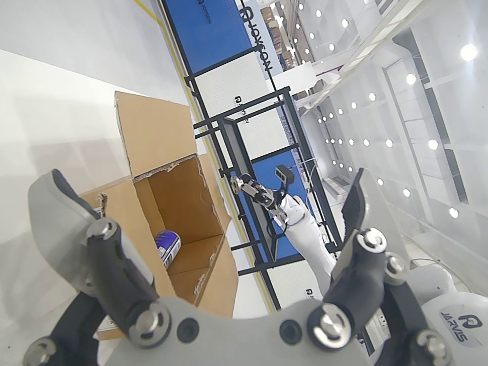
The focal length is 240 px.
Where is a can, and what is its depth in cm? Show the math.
Position in the image: (167, 245)
Opposite edges: (164, 230), (174, 258)
Size in pixels = √((174 − 164)² + (258 − 230)²) = 30 px
True size ≈ 6.8 cm
Distance from the camera = focal length × true size / size in pixels = 240 × 6.8 / 30 = 54.4 cm
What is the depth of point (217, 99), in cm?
329.0
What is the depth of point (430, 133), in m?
4.568
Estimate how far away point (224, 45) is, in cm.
321.9
